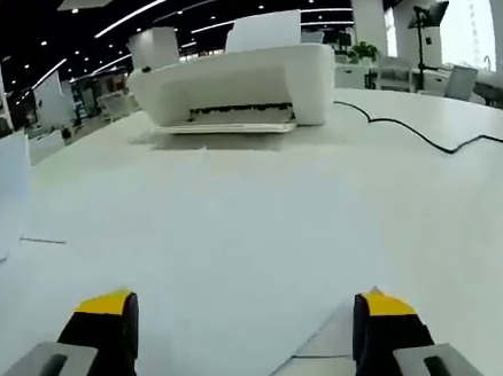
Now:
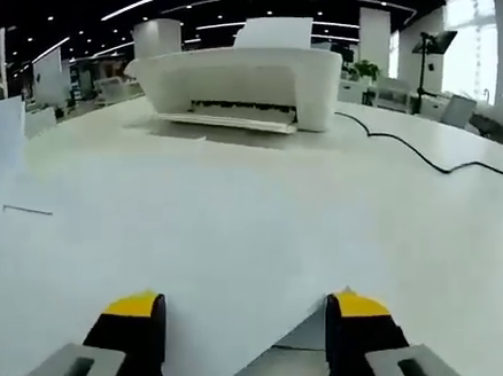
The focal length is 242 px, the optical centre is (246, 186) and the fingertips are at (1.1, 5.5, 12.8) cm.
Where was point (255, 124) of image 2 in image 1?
[253, 127]
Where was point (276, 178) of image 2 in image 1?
[276, 182]
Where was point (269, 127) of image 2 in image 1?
[266, 129]
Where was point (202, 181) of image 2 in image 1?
[205, 194]
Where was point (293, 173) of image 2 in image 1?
[293, 174]
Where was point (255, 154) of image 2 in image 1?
[256, 157]
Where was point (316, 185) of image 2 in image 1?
[316, 184]
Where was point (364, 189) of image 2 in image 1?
[365, 183]
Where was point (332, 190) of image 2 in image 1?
[332, 188]
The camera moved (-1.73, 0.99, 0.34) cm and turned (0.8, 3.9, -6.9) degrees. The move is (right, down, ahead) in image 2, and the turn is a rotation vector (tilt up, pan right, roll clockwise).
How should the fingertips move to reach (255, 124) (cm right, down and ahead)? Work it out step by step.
In image 1: (253, 127)
Lens distortion: too large to triangulate
Depth ≈ 35.1 cm
Right of the camera ≈ 1.4 cm
Down from the camera ≈ -9.3 cm
Offset = (right, down, depth) − fingertips = (1.4, -9.3, 35.1) − (1.1, 5.5, 12.8) = (0.3, -14.8, 22.3) cm
Is that point where the fingertips would close? no
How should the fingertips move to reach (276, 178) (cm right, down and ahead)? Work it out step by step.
In image 1: (276, 182)
Lens distortion: small
With the camera's turn undone = (276, 182) rotated by (-0.8, -3.9, 6.9) degrees = (259, 188)
Disparity in x = 259 − 276 = -17 px
Pixels from centre = 259 − 246 = 13 px
Depth = (focal length × move right − pixels from centre × move ahead) / disparity = (242 × (-1.73) − 13 × 0.34) / (-17) = (-418.66 − 4.42) / (-17) = -423.08 / (-17) = 24.9 cm
Right of the camera = (x − centre x) × depth / focal length = (276 − 246) × 24.9 / 242 = 3.1 cm
Down from the camera = (y − centre y) × depth / focal length = (178 − 186) × 24.9 / 242 = -0.8 cm
Offset = (right, down, depth) − fingertips = (3.1, -0.8, 24.9) − (1.1, 5.5, 12.8) = (2.0, -6.3, 12.1) cm
Is that point where the fingertips would close? no
